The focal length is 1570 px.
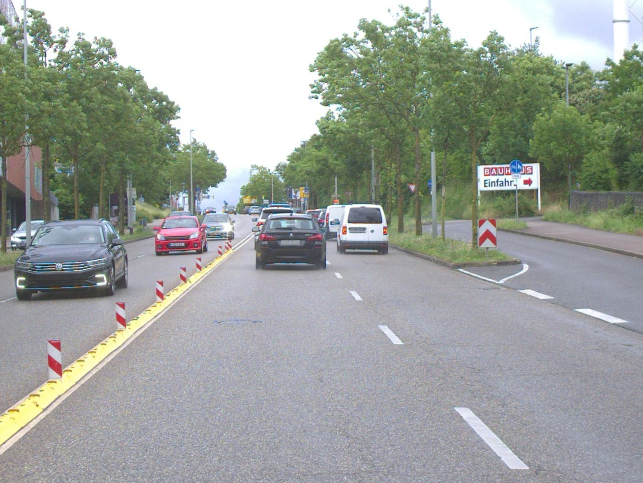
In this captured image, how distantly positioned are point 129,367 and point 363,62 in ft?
159

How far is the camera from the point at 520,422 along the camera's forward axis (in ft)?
38.4

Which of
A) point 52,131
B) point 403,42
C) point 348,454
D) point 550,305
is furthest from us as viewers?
point 403,42

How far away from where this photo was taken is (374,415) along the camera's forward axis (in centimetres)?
1210

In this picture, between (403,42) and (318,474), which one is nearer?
(318,474)

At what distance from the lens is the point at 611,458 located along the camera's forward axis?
10.1 meters

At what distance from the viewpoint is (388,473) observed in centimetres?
936

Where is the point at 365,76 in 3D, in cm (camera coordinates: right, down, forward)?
(176, -654, 6293)

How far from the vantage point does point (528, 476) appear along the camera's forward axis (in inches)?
369

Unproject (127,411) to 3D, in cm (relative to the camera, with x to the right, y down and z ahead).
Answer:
(-149, 130, 1210)

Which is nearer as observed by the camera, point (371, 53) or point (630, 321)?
point (630, 321)

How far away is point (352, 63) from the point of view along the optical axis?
63461 millimetres

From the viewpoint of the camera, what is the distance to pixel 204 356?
17.0 meters

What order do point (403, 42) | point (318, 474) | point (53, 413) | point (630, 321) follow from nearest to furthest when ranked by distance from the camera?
point (318, 474) → point (53, 413) → point (630, 321) → point (403, 42)

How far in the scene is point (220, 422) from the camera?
458 inches

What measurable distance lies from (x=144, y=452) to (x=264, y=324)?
11.4 m

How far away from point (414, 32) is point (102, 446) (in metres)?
54.0

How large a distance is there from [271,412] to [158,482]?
3161mm

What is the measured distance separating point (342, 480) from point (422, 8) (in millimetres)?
57318

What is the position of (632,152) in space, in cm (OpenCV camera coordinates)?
(1411, -402, 7166)

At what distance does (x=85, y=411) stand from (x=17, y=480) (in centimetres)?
319

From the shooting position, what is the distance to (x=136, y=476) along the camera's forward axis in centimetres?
928

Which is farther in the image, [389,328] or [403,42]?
[403,42]
